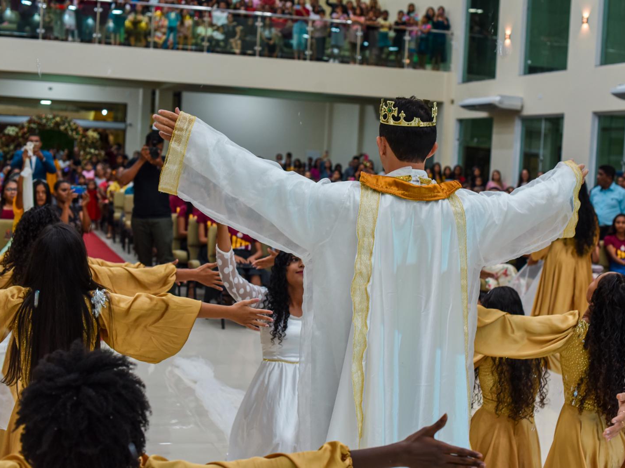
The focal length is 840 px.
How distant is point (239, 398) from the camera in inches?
242

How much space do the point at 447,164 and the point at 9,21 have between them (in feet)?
32.2

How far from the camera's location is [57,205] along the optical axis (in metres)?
8.31

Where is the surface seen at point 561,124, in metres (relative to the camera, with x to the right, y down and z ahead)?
(4.64, -2.04, 15.61)

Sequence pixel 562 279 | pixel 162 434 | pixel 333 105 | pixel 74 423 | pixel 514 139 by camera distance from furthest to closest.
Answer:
pixel 333 105 > pixel 514 139 > pixel 562 279 > pixel 162 434 > pixel 74 423

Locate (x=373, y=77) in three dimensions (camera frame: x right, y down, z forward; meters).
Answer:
(1.29, -3.31, 17.73)

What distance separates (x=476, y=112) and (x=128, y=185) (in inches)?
321

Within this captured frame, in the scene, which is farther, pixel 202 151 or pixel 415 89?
pixel 415 89

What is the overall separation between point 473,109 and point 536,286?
34.6 feet

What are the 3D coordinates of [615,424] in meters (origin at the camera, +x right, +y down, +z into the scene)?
(1.01, 0.63, 2.77)

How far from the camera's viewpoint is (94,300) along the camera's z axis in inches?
109

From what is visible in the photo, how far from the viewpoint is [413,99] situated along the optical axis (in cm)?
266

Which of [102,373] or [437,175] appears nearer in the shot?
[102,373]

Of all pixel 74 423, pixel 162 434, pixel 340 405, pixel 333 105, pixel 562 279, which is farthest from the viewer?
pixel 333 105

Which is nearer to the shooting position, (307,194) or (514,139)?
(307,194)

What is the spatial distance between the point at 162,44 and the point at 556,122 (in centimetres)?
782

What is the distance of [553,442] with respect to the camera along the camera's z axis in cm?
344

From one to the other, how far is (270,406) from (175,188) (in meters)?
1.49

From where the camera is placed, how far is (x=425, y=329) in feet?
8.34

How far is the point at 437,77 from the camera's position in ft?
60.7

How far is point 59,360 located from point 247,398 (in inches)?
84.3

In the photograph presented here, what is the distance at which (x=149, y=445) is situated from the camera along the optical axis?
16.5 feet

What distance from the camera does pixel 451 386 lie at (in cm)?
255
